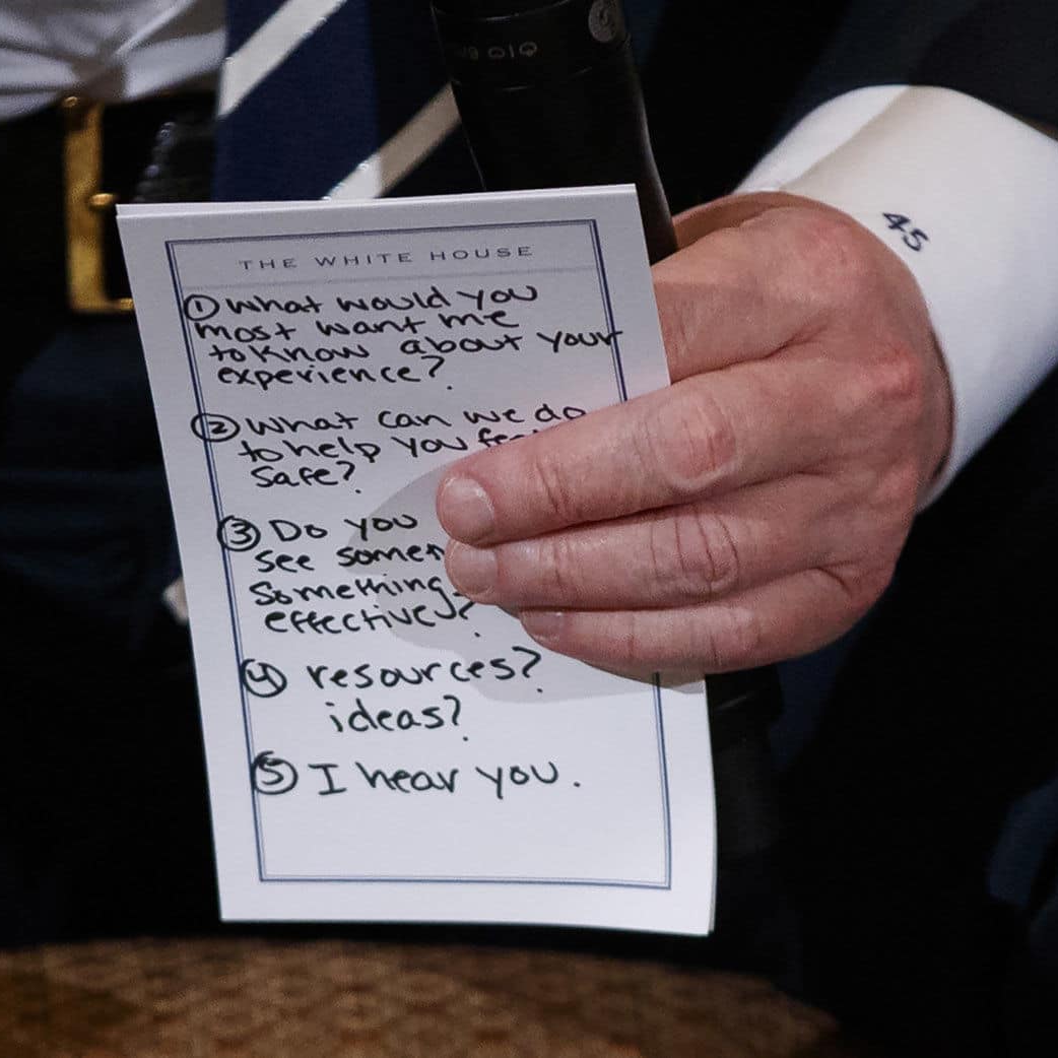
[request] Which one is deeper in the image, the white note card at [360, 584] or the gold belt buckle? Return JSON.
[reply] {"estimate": "gold belt buckle"}
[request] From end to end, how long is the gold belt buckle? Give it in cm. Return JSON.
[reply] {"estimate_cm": 5.1}
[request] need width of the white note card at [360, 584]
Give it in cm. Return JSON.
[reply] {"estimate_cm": 9.6}
